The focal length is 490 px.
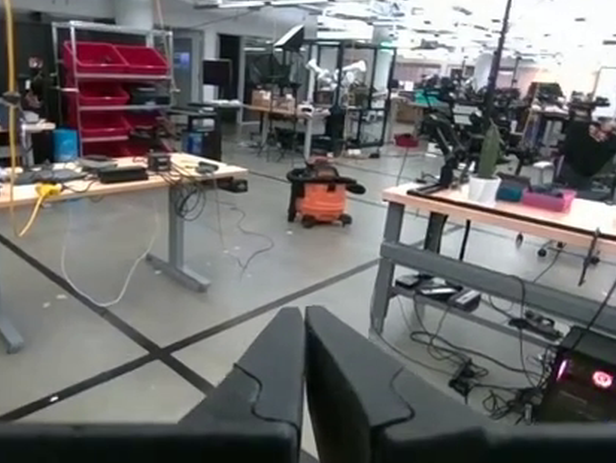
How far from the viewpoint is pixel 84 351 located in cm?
229.1

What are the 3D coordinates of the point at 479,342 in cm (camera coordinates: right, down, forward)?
(94.3, 62.2, 278.1)

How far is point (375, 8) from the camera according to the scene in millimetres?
5692

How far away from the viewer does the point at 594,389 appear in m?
2.05

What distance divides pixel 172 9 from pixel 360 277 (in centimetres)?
407.0

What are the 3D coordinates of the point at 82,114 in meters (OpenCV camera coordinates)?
(-2.374, -1.236, 4.816)

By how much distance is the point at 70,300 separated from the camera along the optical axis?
9.058 feet

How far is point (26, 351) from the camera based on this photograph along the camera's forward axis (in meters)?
2.23

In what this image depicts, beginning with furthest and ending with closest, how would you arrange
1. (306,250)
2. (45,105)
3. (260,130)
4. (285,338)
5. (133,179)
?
(260,130) > (45,105) > (306,250) > (133,179) > (285,338)

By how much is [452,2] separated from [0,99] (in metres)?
4.79

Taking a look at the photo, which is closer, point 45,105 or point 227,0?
point 45,105

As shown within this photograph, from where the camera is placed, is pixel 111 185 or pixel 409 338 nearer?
pixel 111 185

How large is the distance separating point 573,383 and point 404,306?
3.740ft

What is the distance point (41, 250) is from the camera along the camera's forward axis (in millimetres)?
3402

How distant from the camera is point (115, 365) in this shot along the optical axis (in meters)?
2.22

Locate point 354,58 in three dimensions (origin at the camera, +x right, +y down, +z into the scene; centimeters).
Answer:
(53.5, -208.7, 595.7)

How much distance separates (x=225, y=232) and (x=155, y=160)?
1421 millimetres

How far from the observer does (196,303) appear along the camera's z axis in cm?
290.1

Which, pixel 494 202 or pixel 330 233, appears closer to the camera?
pixel 494 202

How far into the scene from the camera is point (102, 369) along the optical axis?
2.17 metres

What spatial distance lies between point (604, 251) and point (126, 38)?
5239 millimetres

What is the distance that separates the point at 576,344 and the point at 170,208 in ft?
7.42

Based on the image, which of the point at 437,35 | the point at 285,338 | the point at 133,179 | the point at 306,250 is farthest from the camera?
the point at 437,35
